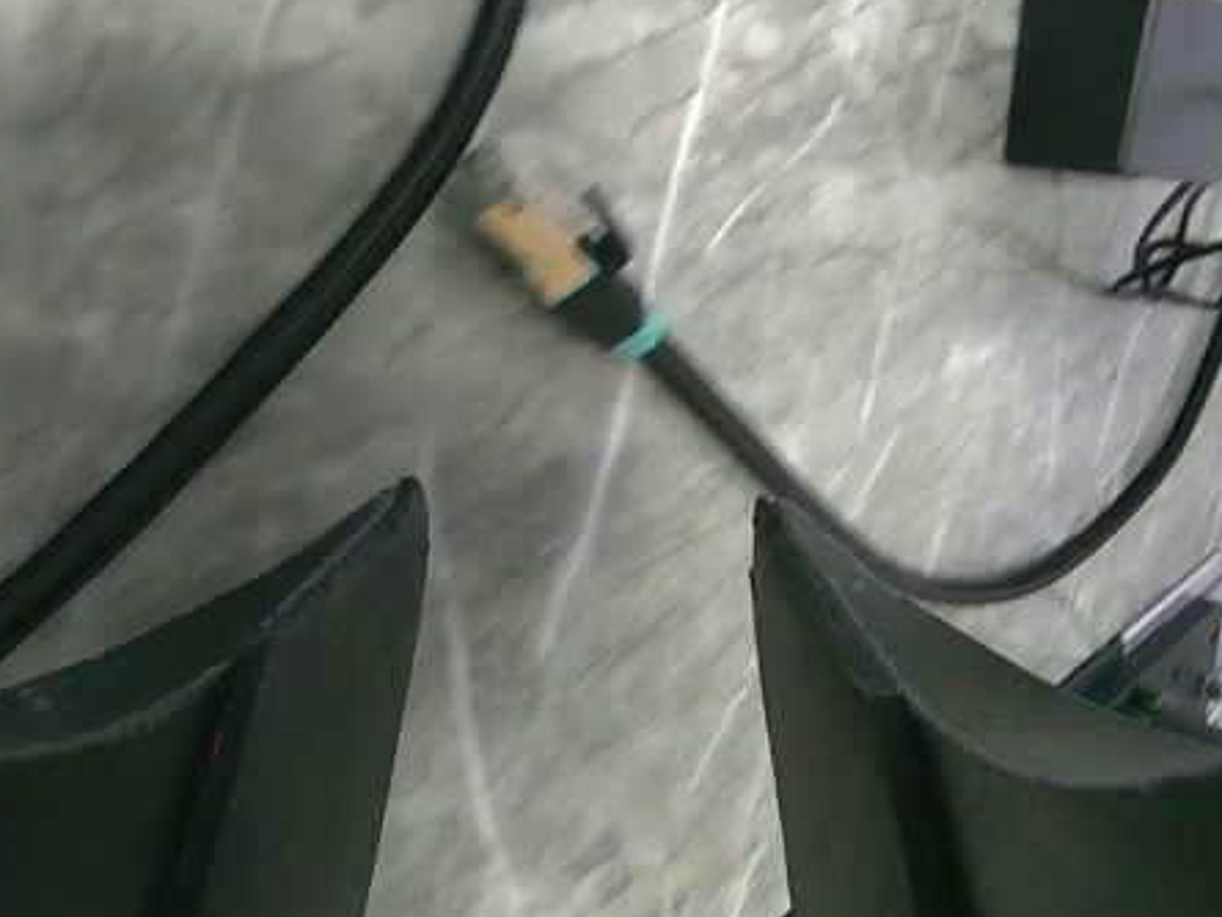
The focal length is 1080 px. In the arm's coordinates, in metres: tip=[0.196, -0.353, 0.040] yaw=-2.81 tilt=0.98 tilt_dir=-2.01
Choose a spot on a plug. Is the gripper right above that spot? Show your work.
Plug: pixel (1138, 64)
Spot straight below the gripper: (467, 471)
Error right in the picture ≈ 0.156 m
Error up in the picture ≈ 0.067 m
Picture right, in the arm's axes = (cos(yaw), sin(yaw)) = (cos(-2.81), sin(-2.81)) = (-0.946, -0.326)
Picture up, in the arm's axes = (-sin(yaw), cos(yaw)) = (0.326, -0.946)
Move = error right × picture right + error up × picture up = 0.156 × (-0.946, -0.326) + 0.067 × (0.326, -0.946) = (-0.126, -0.114) m
Target = tip + move = (0.196, -0.353) + (-0.126, -0.114) = (0.070, -0.467) m
Length of the move = √((-0.126)² + (-0.114)²) = 0.170 m
Lined up (within 0.02 m)? 0.170 ≥ 0.02, so no
